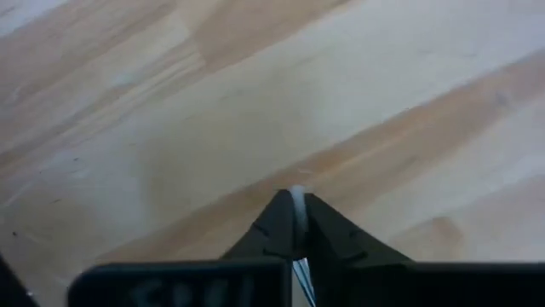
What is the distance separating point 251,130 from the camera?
104 millimetres

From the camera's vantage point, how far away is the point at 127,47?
0.096 metres

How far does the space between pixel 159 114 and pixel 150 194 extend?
0.031 meters

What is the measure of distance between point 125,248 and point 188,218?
30 millimetres

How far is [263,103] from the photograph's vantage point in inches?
4.02

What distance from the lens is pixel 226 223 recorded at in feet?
0.365

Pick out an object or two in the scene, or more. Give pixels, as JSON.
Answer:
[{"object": "makeup brush", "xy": [304, 280]}]

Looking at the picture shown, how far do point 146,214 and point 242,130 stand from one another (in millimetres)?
51

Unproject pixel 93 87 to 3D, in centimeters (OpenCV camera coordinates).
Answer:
(-6.6, -2.5, 9.9)

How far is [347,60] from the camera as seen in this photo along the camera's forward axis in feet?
0.327

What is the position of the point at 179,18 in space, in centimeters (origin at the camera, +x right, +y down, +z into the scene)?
(-3.3, -4.8, 9.5)

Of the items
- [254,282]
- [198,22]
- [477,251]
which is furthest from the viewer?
[477,251]

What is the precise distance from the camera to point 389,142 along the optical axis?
10.6 cm

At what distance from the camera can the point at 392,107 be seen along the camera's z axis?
104mm

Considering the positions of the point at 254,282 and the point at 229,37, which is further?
the point at 229,37

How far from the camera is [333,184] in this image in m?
0.109

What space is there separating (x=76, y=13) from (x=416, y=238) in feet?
0.506
